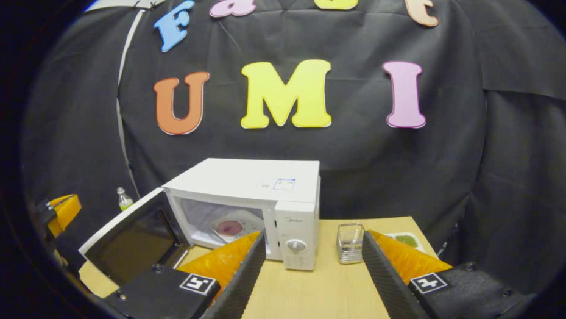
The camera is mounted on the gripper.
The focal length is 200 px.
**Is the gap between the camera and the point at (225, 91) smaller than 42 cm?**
no

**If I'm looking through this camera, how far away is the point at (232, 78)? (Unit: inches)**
28.7 in

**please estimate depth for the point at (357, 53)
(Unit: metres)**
0.609 m

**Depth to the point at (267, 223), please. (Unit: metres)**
0.433 m

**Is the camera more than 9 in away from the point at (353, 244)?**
yes

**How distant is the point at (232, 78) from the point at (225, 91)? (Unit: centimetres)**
6.6 cm

